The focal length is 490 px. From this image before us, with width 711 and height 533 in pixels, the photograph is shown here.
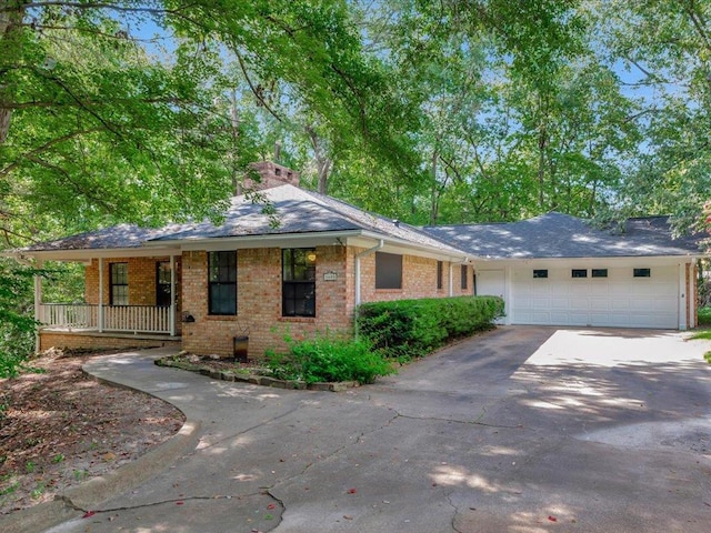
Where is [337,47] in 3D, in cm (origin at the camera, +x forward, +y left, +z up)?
(724, 27, 323)

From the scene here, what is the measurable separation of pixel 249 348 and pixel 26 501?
7153mm

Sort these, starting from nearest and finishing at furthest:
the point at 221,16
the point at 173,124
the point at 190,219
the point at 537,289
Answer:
the point at 221,16 → the point at 173,124 → the point at 190,219 → the point at 537,289

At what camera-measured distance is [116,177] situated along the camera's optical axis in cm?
1206

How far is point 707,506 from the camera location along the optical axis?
3.71 meters

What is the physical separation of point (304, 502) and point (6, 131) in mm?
8167

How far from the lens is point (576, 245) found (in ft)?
62.5

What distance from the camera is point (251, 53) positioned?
729 cm

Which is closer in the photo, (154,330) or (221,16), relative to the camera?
(221,16)

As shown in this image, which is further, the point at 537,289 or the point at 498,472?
the point at 537,289

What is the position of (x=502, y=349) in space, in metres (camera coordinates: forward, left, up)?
(12.85, -3.85, -2.16)

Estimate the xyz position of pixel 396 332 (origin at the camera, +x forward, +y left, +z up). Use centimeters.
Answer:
(1075, -89, -145)

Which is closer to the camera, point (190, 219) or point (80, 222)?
point (190, 219)

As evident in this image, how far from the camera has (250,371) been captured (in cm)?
916

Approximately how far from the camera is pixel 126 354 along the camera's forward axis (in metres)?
11.9

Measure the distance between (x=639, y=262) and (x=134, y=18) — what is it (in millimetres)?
17408

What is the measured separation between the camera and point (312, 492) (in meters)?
4.05

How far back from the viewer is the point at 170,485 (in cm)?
428

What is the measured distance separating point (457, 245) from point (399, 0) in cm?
1081

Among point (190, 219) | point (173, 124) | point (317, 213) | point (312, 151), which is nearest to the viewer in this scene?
point (173, 124)

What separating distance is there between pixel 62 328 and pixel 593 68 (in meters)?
24.5

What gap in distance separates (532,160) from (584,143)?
3219 mm

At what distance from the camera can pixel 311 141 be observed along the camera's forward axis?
28734 mm
